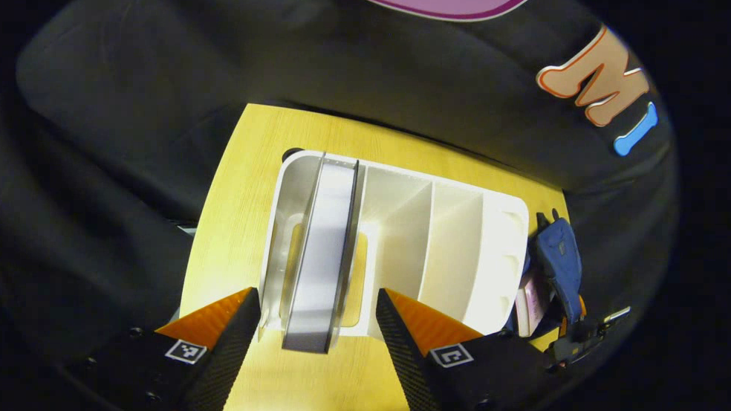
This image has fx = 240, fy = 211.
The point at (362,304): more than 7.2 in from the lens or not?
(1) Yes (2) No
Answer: 1
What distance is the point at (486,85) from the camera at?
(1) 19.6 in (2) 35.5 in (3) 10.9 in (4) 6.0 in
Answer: 3
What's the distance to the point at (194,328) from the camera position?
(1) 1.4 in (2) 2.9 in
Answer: 2
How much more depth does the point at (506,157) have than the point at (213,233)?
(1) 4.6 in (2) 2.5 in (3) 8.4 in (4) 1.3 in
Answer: 3
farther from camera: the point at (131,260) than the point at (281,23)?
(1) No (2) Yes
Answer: 2
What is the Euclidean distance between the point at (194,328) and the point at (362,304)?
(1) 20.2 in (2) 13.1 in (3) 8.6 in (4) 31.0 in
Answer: 2
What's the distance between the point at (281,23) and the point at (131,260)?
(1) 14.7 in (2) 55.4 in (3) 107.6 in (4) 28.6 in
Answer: 4
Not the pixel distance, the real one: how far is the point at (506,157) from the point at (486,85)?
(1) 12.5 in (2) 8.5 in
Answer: 1
